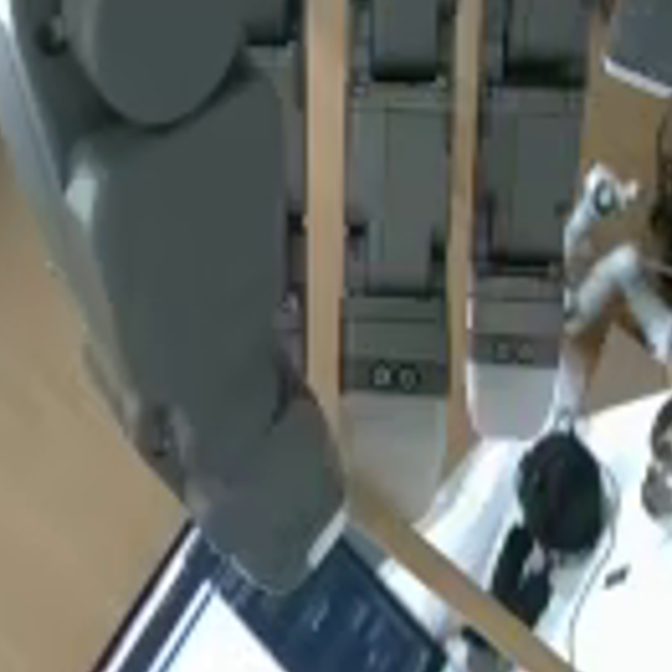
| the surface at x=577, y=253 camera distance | 2.67 metres. |
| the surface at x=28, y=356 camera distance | 2.43 metres. |
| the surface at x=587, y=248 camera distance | 2.72 metres. |
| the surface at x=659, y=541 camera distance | 0.76 metres. |
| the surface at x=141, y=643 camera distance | 0.87 metres. |
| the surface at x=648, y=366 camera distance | 2.13 metres. |
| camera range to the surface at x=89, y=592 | 2.39 metres. |
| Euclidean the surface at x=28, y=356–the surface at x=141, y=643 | 1.77 metres. |
